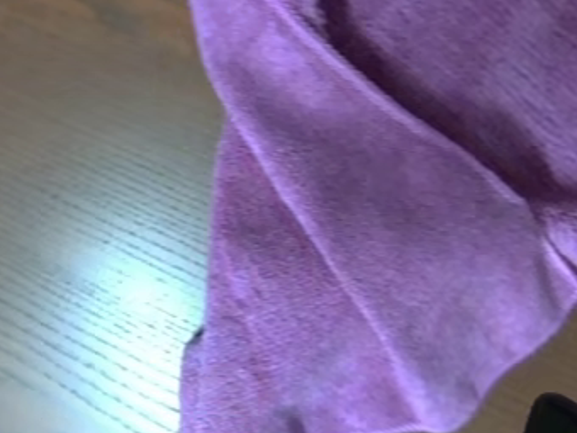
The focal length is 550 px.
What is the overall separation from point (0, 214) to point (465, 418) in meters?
0.23

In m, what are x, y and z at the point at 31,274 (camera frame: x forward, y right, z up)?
(0.257, -0.124, -0.028)

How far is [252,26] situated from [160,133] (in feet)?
0.21

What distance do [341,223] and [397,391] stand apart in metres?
0.09

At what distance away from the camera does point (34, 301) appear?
10.23 inches

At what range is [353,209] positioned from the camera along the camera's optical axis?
7.60 inches

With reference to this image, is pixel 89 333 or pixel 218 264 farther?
pixel 89 333

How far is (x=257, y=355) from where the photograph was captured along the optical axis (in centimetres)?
20.5

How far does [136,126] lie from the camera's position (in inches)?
9.40

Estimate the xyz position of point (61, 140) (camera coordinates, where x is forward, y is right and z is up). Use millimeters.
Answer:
(244, -103, 35)

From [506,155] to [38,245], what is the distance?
0.21 metres

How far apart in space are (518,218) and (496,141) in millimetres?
37

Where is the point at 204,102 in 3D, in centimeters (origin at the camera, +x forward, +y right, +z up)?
(23.4, -3.6, 4.8)

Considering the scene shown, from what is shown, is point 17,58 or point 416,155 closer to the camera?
point 416,155

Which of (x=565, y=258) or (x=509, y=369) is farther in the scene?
(x=509, y=369)

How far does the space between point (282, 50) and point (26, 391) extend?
0.21 meters

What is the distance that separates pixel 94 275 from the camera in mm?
253

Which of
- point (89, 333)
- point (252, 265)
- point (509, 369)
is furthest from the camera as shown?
point (89, 333)

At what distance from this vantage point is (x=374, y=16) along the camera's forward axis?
0.21 meters

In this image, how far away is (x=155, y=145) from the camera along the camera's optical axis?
239 millimetres

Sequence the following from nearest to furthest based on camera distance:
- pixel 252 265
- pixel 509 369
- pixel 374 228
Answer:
pixel 374 228 < pixel 252 265 < pixel 509 369

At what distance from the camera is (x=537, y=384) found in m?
0.23

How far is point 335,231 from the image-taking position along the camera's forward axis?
0.626ft
